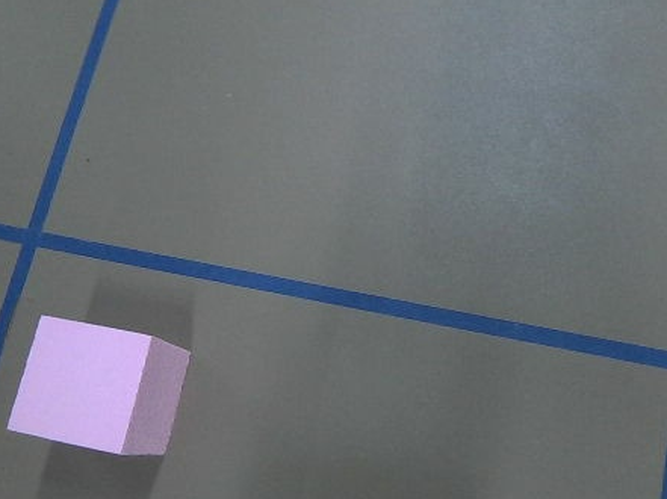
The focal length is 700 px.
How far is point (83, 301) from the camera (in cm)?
42.8
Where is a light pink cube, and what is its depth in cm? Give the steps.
Pixel: (93, 384)
Edges: (25, 369), (178, 407)
Size in the image = sqrt((178 - 25)^2 + (407 - 369)^2) = 158 px
Real size ≈ 8.3 cm
Distance from the camera = focal length * real size / size in the image = 700 * 8.3 / 158 = 36.8 cm
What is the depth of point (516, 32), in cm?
44.2
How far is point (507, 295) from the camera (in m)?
0.406
